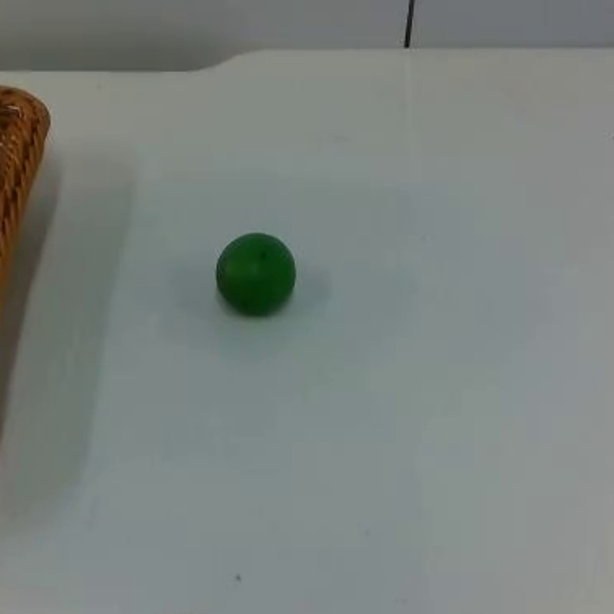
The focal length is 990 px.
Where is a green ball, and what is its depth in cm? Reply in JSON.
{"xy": [254, 264], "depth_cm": 53.1}
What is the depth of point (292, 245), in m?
0.59
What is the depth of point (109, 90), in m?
0.71
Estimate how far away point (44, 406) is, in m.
0.52
